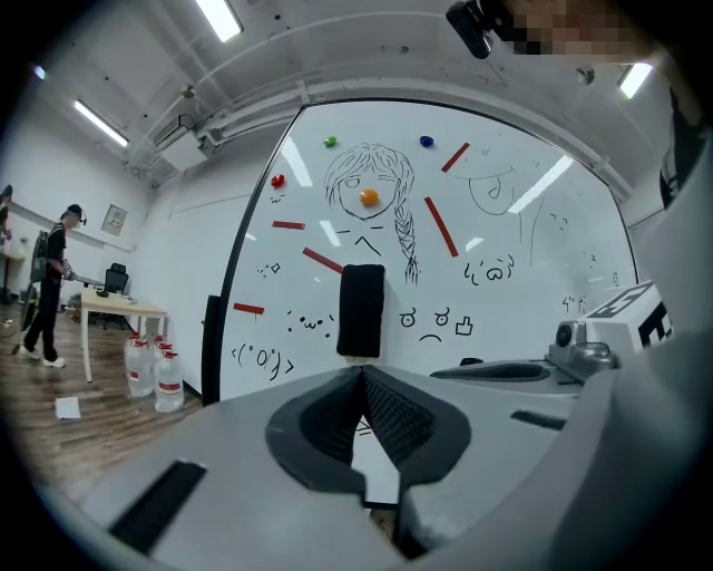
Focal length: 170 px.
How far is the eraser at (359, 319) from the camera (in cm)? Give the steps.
Physical size: about 11.1 cm
Edges: (358, 356), (363, 264)
Size in pixels = sqrt((363 - 358)^2 + (356 - 264)^2) = 92 px
Depth = focal length * physical size / size in pixels = 170 * 11.1 / 92 = 20.5 cm
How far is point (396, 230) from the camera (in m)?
0.238
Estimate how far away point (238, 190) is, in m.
1.473
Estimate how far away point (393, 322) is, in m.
0.215
